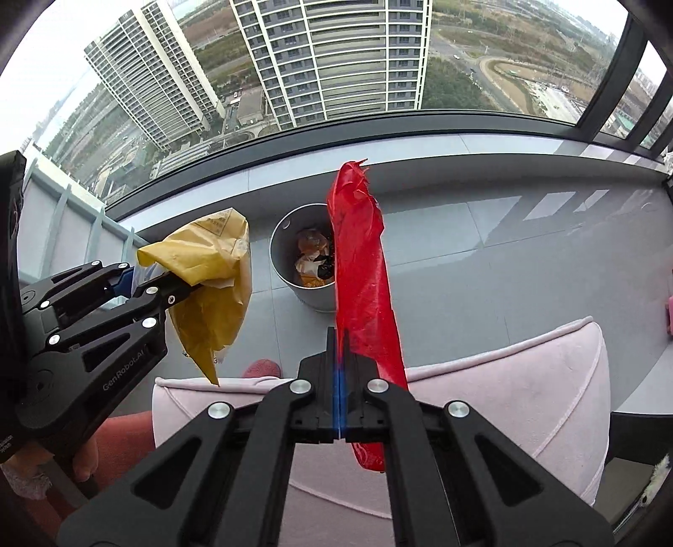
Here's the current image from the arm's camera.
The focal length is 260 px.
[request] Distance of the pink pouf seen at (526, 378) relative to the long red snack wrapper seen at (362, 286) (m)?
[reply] approximately 0.164 m
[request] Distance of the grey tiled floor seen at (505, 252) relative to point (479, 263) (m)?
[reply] approximately 0.128 m
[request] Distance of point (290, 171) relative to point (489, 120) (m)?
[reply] approximately 0.797 m
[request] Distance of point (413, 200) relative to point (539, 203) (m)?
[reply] approximately 0.606 m
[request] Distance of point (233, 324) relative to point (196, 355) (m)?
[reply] approximately 0.045 m
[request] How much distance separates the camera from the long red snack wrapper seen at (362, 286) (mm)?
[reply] approximately 138 mm
